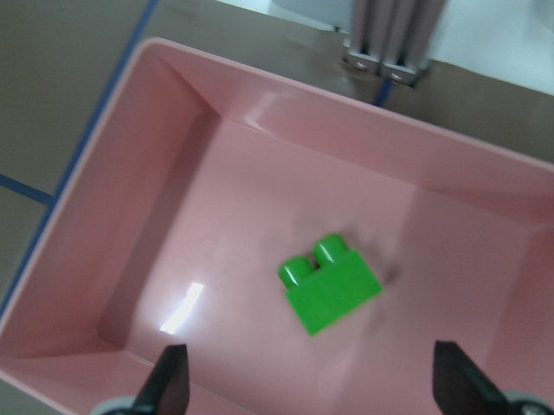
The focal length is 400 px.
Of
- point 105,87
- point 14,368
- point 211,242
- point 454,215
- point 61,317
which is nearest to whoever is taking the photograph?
point 14,368

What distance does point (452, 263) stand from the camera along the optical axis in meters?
0.320

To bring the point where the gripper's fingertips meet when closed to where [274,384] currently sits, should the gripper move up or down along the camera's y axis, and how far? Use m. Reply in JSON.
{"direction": "down", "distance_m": 0.085}

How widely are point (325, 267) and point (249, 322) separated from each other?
8.6 cm

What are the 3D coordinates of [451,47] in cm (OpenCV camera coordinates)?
(18.0, -16.7, 42.0)

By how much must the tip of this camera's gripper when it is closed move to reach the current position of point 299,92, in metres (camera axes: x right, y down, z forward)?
(0.001, -0.132, 0.099)

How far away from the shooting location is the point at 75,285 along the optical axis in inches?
11.93

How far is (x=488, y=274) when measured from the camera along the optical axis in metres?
0.315

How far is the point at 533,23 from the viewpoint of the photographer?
0.406 m

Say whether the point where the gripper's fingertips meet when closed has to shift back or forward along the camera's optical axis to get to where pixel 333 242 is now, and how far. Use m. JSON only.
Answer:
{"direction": "forward", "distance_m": 0.149}

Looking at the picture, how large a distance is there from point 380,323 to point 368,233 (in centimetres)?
7.3

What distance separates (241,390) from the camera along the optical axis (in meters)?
0.328

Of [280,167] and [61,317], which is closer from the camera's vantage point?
[61,317]

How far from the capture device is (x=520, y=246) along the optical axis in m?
0.316

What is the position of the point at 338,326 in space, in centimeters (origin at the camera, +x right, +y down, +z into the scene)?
(4.8, 9.6, 32.5)

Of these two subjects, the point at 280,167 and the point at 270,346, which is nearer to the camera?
the point at 270,346

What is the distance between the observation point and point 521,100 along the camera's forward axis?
332mm

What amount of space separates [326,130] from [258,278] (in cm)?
13.6

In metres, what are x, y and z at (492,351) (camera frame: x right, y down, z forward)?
(0.162, 0.109, 0.304)

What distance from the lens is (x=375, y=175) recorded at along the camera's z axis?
0.339 m

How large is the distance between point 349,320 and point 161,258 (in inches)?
6.64

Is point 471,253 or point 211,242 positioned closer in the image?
point 471,253

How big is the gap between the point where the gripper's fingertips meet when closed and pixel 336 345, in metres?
0.174

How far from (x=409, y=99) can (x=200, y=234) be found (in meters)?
0.215

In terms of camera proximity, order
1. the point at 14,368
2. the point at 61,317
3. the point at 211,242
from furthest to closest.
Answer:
the point at 211,242 > the point at 61,317 > the point at 14,368

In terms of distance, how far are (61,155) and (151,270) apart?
0.490ft

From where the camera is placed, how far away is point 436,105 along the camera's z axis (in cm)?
34.1
